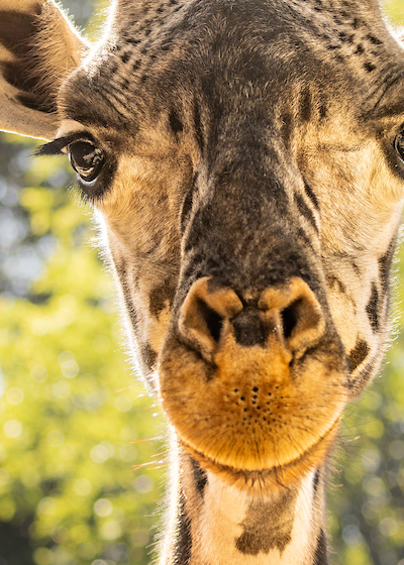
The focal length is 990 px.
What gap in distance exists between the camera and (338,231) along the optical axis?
2757 millimetres

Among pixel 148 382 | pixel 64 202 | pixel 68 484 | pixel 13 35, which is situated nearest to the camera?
pixel 148 382

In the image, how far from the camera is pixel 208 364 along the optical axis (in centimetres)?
211

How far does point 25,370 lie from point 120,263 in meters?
13.0

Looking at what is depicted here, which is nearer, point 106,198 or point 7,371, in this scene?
point 106,198

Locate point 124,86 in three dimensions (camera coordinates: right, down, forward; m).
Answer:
(-0.21, -0.54, 2.79)

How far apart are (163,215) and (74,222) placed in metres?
13.9

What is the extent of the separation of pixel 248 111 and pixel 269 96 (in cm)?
7

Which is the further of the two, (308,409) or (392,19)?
(392,19)

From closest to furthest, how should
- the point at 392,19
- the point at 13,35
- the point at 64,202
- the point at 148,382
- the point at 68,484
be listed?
the point at 148,382 → the point at 13,35 → the point at 392,19 → the point at 68,484 → the point at 64,202

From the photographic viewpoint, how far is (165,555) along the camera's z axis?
302 centimetres

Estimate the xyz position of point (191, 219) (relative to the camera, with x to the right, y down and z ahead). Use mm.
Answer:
(-25, -152, 2423)

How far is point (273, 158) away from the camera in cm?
245

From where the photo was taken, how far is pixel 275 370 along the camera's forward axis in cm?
207

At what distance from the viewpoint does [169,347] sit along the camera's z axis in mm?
2172

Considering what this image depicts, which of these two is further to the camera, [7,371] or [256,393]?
[7,371]

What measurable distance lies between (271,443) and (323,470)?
1.02 m

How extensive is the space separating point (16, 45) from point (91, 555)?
1253 cm

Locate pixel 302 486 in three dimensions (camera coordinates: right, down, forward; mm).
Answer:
(270, 550, 2631)

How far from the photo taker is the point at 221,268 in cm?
218

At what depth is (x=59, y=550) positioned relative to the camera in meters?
20.3

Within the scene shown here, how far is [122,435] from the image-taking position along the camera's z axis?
558 inches

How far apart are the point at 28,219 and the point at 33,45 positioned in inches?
901
